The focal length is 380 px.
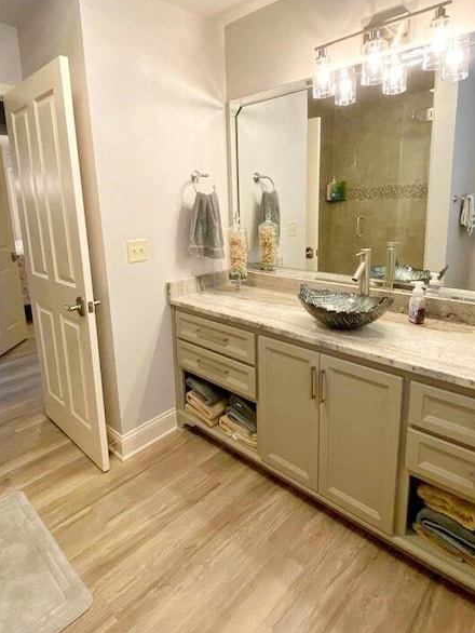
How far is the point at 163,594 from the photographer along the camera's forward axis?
155 centimetres

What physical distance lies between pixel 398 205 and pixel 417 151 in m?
0.26

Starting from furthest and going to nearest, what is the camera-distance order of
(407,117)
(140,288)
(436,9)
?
(140,288)
(407,117)
(436,9)

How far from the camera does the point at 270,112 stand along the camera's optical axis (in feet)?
7.29

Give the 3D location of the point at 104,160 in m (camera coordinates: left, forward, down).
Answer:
(0.66, 1.80, -0.78)

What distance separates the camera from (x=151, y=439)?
237 cm

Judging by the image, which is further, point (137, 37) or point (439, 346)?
point (137, 37)

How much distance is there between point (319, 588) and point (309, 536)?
22cm

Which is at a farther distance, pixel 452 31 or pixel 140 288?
pixel 140 288

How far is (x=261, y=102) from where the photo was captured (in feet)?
7.28

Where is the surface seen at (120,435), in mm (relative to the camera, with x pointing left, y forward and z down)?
(664, 2228, 654)

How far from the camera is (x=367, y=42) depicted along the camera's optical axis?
156cm

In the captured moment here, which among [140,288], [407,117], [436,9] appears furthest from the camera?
[140,288]

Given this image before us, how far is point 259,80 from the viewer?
6.88ft

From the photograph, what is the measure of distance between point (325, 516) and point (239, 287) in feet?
4.25

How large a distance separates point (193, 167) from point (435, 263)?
1.41 metres

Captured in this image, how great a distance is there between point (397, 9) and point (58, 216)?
1842 millimetres

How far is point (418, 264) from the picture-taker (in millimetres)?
1858

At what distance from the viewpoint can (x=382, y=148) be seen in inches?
73.2

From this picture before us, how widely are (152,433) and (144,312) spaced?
0.74m

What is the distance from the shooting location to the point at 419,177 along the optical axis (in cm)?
177

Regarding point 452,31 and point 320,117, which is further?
point 320,117

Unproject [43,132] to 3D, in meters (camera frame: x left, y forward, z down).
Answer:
(0.97, 1.79, -0.93)
